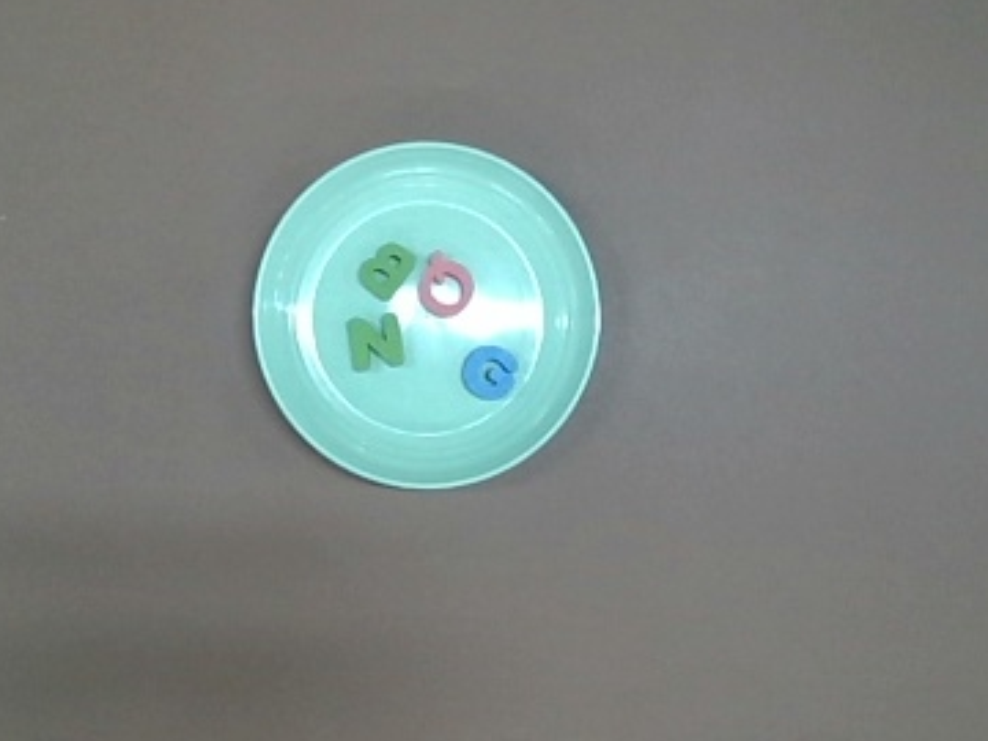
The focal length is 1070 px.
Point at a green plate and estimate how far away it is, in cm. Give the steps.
Position in the image: (426, 319)
Edges: (253, 316), (599, 316)
Span in pixels = 599 - 253 = 346 px
Real span: about 19.8 cm
Distance = focal length * real span / span in pixels = 1070 * 19.8 / 346 = 61.2 cm
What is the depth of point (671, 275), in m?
0.636
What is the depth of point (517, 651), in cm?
63.4
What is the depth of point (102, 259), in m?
0.623
